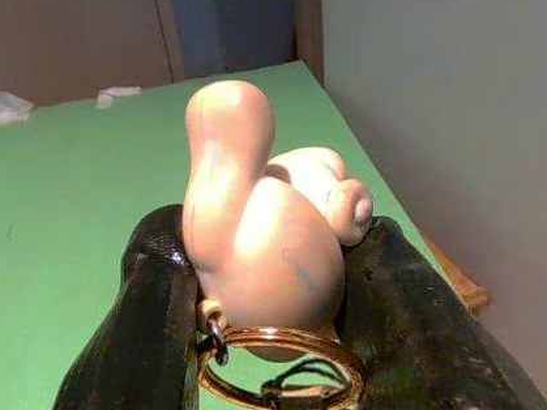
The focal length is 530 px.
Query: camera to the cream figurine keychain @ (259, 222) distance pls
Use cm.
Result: ~7.7 cm
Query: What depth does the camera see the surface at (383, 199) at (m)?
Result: ~0.367 m
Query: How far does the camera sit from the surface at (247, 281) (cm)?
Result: ~7.6 cm
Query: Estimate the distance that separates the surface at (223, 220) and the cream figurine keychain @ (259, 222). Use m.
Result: ~0.005 m
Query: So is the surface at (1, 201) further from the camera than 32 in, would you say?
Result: nope
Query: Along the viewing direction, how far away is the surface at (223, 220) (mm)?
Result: ~76 mm
